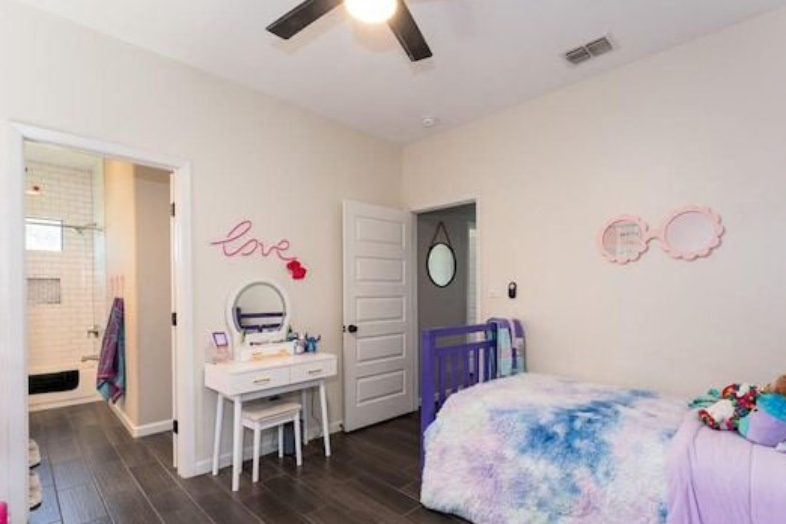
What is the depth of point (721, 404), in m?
1.73
